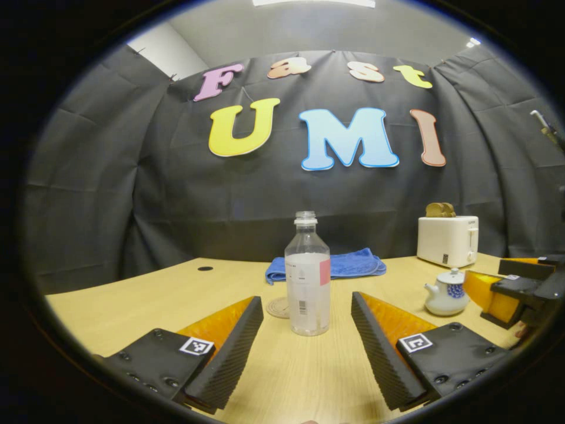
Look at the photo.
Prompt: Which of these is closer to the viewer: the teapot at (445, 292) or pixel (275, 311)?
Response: the teapot at (445, 292)

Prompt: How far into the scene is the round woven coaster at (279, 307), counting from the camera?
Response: 13.6 in

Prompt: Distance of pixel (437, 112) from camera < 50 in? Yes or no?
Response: yes

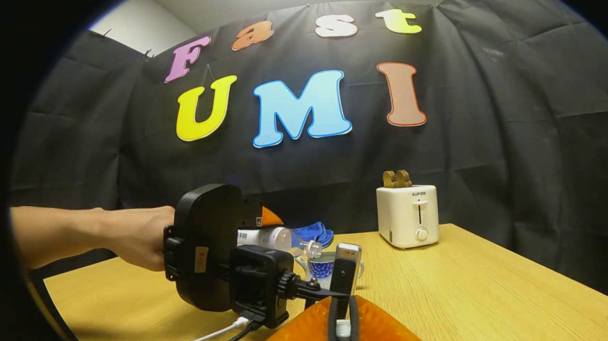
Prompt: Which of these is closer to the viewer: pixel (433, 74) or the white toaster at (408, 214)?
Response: the white toaster at (408, 214)

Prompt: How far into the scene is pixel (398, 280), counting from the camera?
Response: 11.8 in

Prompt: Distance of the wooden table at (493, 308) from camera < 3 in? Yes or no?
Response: no

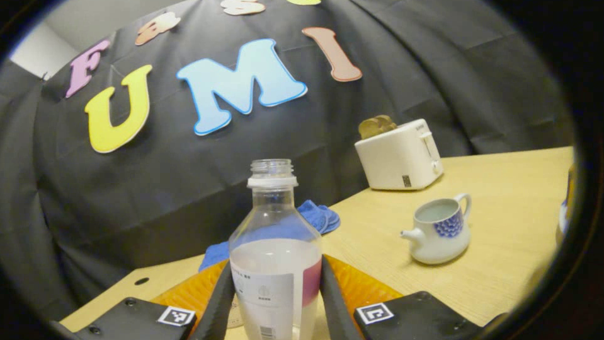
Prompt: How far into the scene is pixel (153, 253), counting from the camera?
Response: 20.1 in

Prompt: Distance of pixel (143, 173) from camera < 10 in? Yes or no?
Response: no

